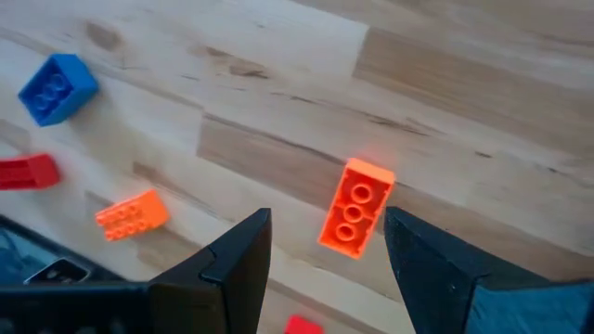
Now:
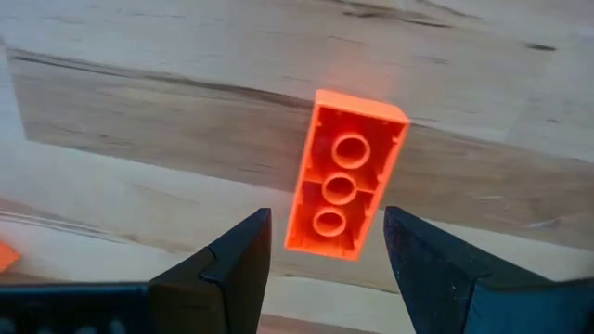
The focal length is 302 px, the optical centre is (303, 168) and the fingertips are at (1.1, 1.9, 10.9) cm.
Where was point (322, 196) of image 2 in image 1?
[343, 216]
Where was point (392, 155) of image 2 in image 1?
[383, 200]
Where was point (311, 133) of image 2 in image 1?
[341, 180]
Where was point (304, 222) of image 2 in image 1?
[331, 229]
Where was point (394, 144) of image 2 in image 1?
[385, 194]
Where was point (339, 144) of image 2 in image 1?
[355, 188]
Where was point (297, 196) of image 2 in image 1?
[329, 213]
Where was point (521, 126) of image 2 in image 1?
[473, 198]
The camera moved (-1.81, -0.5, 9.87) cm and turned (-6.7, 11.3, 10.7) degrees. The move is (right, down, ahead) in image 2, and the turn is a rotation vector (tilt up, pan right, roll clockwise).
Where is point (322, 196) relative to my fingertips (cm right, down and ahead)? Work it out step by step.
Match in image 1: (343, 216)
Lens distortion: small
With the camera's turn undone = (343, 216) rotated by (6.7, -11.3, -10.7) degrees = (288, 178)
Shift in x = 288 - 322 = -34 px
Pixels from centre = 288 - 303 = -15 px
Depth = (focal length * move right - pixels from centre * move ahead) / shift = (302 * (-1.81) - (-15) * 9.87) / (-34) = (-546.62 - (-148.05)) / (-34) = -398.57 / (-34) = 11.7 cm
Right of the camera = (x - centre x) * depth / focal length = (322 - 303) * 11.7 / 302 = 0.7 cm
Down from the camera = (y - centre y) * depth / focal length = (196 - 168) * 11.7 / 302 = 1.1 cm
From the fingertips = (right, down, depth) - fingertips = (0.7, 1.1, 11.7) - (1.1, 1.9, 10.9) = (-0.4, -0.8, 0.8) cm
Would closing now pinch that exact spot? maybe
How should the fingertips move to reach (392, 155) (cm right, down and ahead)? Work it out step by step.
Match in image 1: (383, 200)
Lens distortion: small
With the camera's turn undone = (383, 200) rotated by (6.7, -11.3, -10.7) degrees = (323, 155)
Shift in x = 323 - 392 = -69 px
Pixels from centre = 323 - 303 = 20 px
Depth = (focal length * move right - pixels from centre * move ahead) / shift = (302 * (-1.81) - 20 * 9.87) / (-69) = (-546.62 - 197.4) / (-69) = -744.02 / (-69) = 10.8 cm
Right of the camera = (x - centre x) * depth / focal length = (392 - 303) * 10.8 / 302 = 3.2 cm
Down from the camera = (y - centre y) * depth / focal length = (155 - 168) * 10.8 / 302 = -0.5 cm
From the fingertips = (right, down, depth) - fingertips = (3.2, -0.5, 10.8) - (1.1, 1.9, 10.9) = (2.1, -2.4, -0.1) cm
Would closing now pinch that exact spot? no
